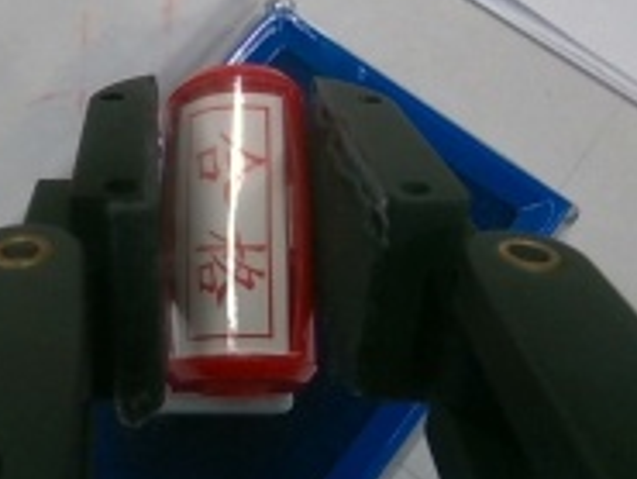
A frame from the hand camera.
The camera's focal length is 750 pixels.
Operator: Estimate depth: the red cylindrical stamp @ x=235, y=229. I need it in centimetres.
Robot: 10.4
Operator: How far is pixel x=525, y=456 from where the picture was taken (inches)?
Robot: 2.8
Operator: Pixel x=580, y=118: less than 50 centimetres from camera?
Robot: Yes.
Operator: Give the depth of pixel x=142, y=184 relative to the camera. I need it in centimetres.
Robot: 8.6
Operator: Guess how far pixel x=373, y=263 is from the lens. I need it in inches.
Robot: 3.5
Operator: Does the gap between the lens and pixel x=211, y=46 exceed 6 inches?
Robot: Yes.
